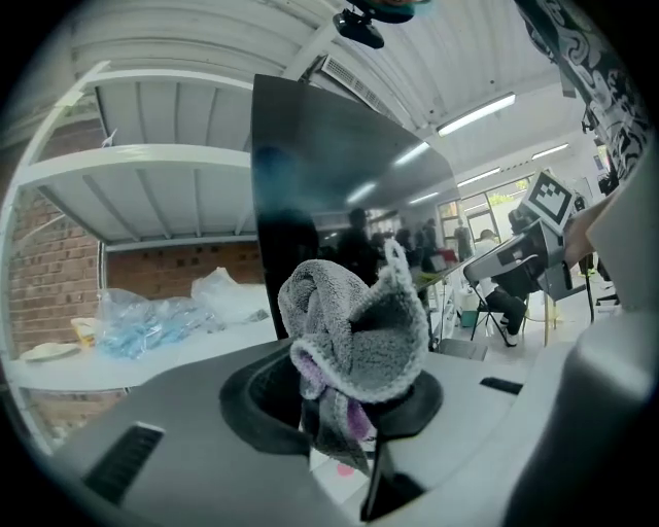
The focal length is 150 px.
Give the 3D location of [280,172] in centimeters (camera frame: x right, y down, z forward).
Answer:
(-8.1, -15.1, 23.4)

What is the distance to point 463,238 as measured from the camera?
622 millimetres

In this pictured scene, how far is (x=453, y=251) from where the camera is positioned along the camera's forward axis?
1.735 feet

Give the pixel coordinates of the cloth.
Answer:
[355,334]

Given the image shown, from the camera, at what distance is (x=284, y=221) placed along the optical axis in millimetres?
233

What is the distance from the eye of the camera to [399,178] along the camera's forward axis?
0.396 metres

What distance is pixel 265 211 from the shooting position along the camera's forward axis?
0.220 metres

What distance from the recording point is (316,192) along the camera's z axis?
0.867 ft

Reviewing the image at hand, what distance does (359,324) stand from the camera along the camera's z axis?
2.89 inches

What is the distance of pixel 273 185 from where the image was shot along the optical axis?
227 mm
